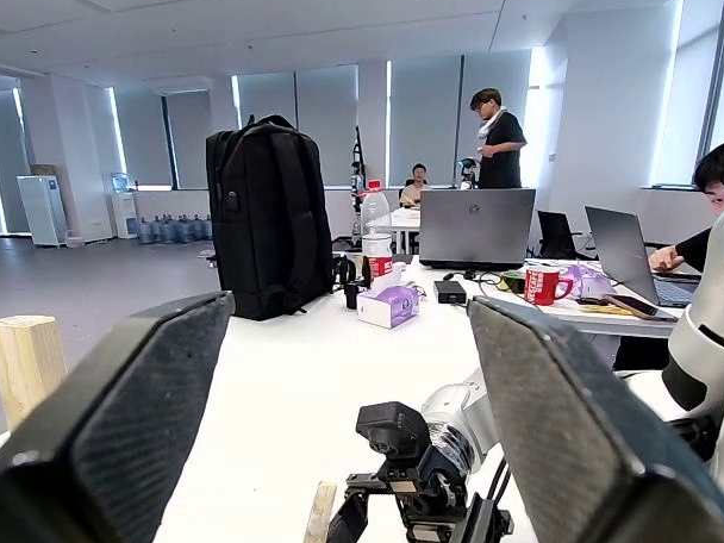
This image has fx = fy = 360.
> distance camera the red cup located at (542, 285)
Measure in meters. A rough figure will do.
About 0.87 m.
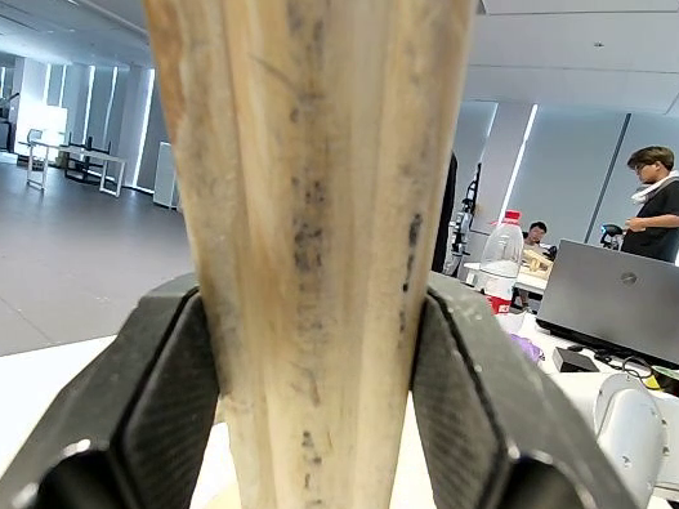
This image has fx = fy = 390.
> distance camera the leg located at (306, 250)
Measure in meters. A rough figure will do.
About 0.06 m.
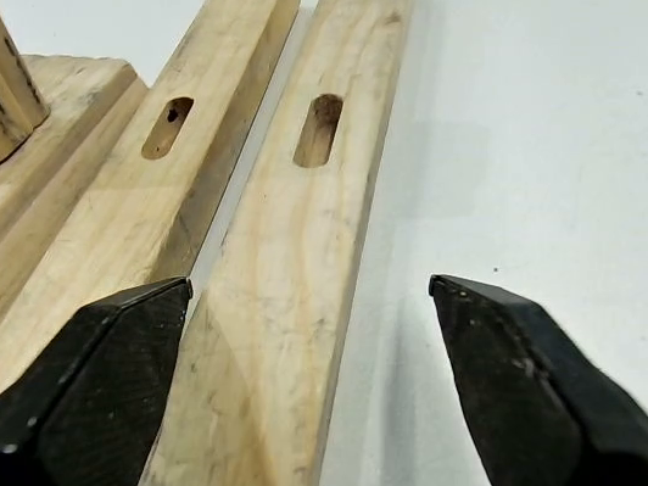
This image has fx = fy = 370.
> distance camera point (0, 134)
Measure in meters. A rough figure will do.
About 0.12 m.
